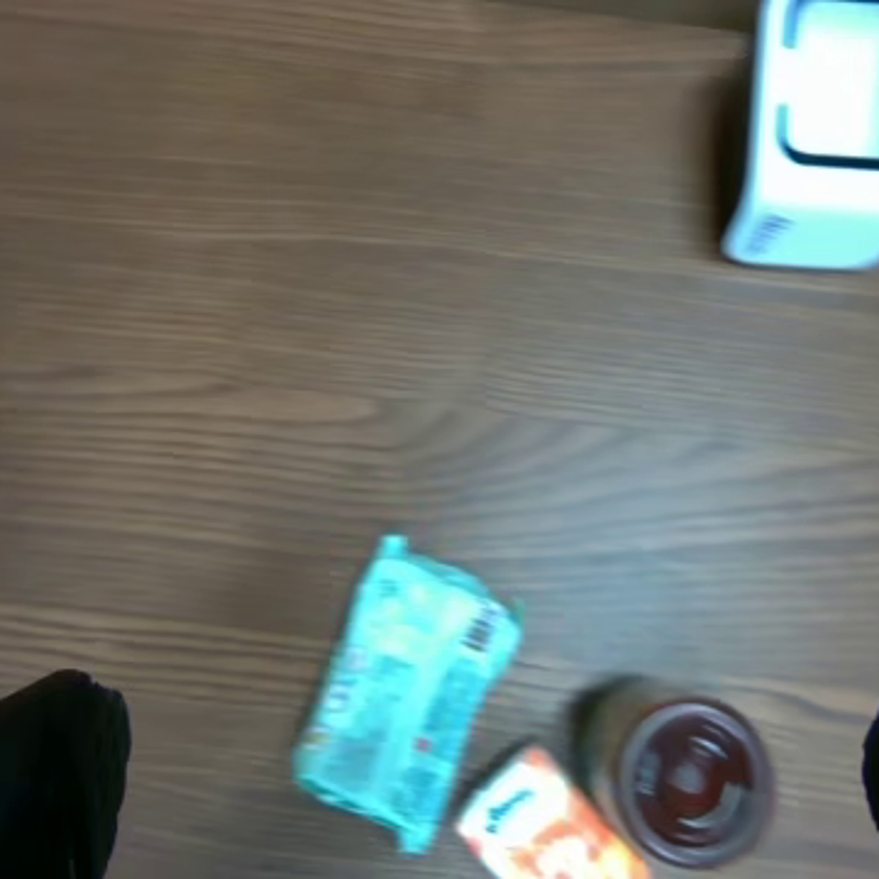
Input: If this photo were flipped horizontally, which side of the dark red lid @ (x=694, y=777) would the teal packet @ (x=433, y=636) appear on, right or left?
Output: right
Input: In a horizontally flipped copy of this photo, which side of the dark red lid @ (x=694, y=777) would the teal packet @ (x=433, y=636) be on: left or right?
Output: right
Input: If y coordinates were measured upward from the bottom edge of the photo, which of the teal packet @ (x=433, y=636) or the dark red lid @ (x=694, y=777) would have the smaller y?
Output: the dark red lid
